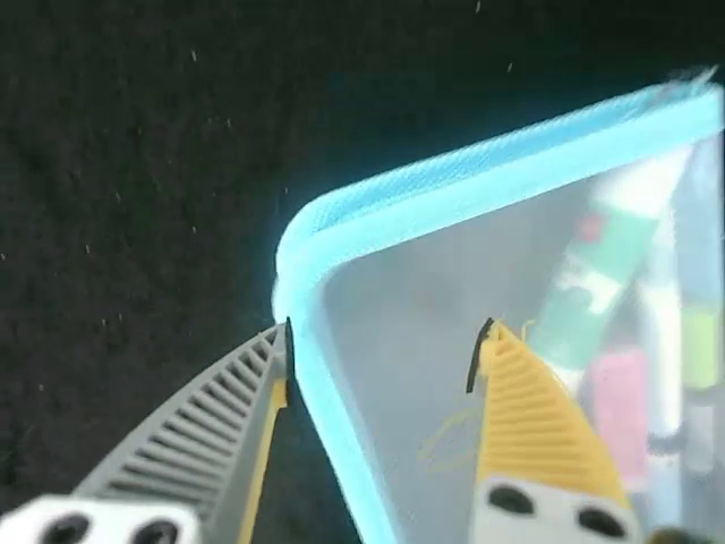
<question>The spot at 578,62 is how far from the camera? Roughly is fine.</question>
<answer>14 centimeters</answer>
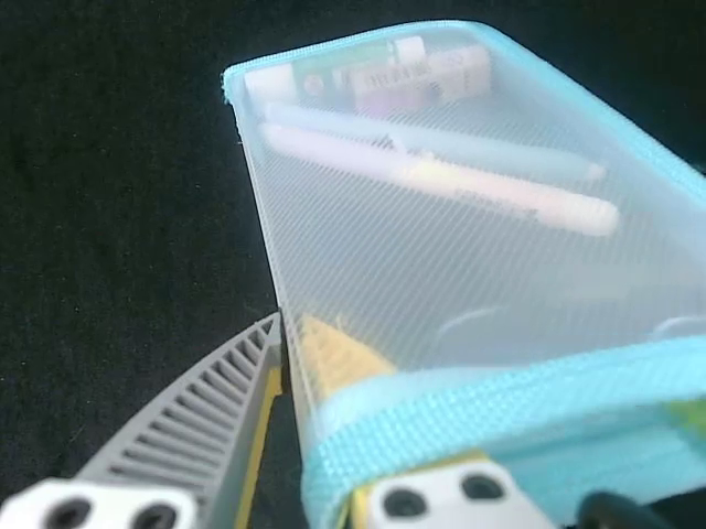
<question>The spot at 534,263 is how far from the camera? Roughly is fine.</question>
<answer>16 centimeters</answer>
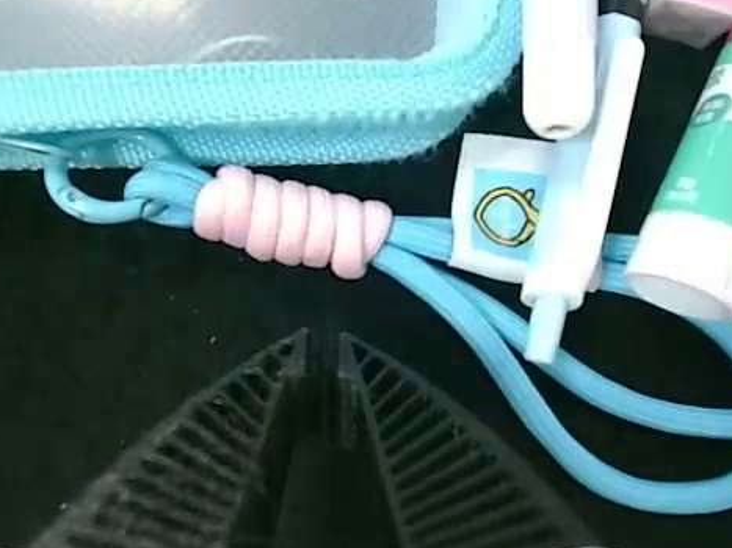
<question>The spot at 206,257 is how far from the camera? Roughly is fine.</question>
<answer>14 centimeters</answer>
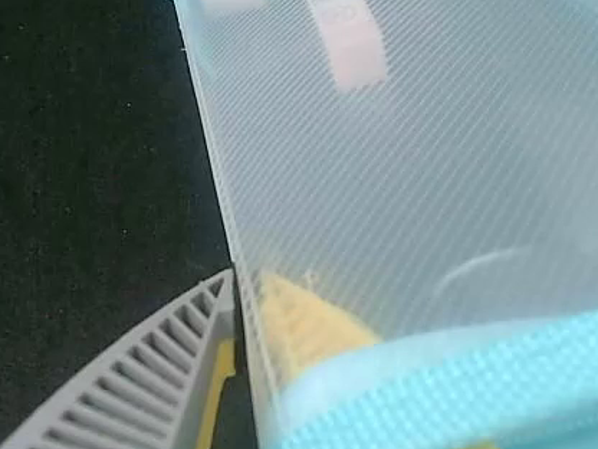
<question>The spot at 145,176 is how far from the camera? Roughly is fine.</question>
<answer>23 centimeters</answer>
